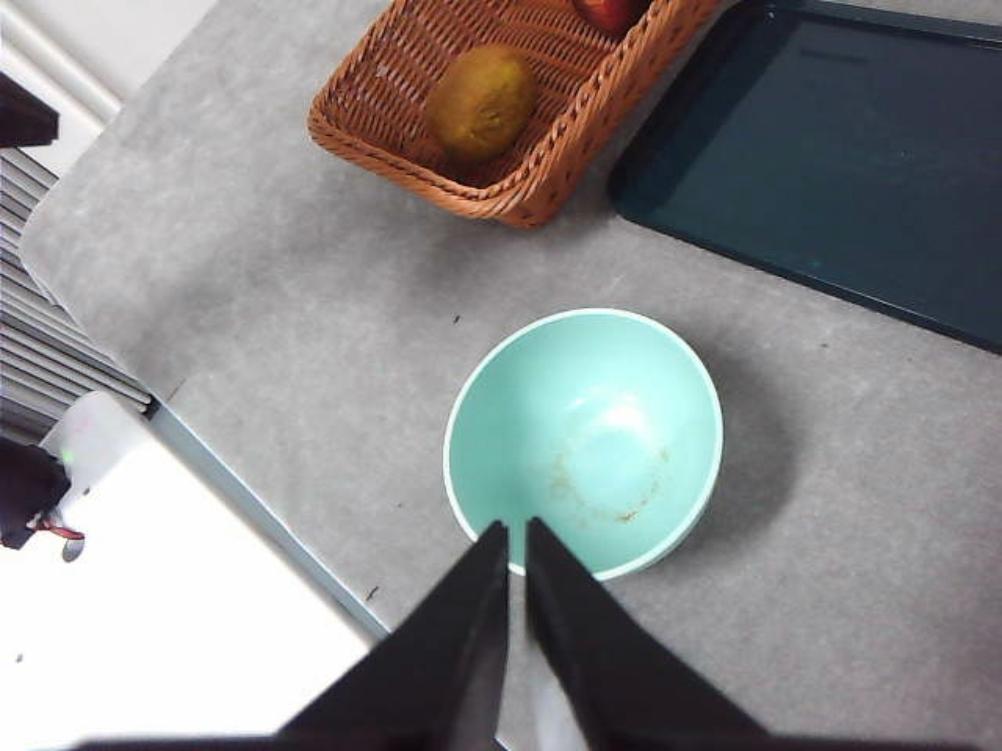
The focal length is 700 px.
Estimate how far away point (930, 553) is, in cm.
27.3
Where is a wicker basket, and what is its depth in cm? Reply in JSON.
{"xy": [547, 155], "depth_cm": 35.5}
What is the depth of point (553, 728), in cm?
9.4
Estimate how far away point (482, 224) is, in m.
0.436
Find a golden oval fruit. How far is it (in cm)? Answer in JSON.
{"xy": [482, 97], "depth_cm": 41.0}
